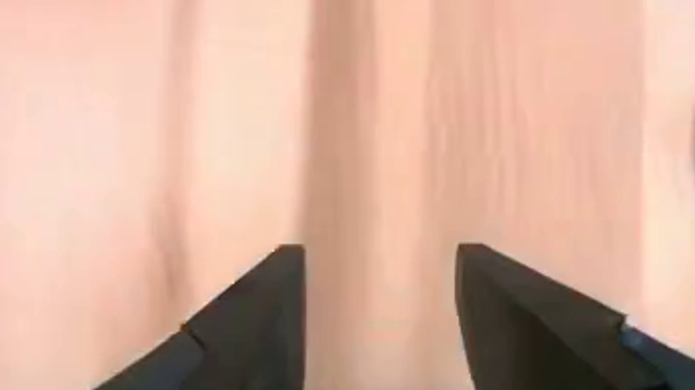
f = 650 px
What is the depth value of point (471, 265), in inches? 3.9
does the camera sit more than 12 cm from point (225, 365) Nope
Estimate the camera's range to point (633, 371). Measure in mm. 67
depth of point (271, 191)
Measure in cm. 22.8
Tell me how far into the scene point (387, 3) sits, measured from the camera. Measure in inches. 9.4
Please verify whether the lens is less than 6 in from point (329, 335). Nope
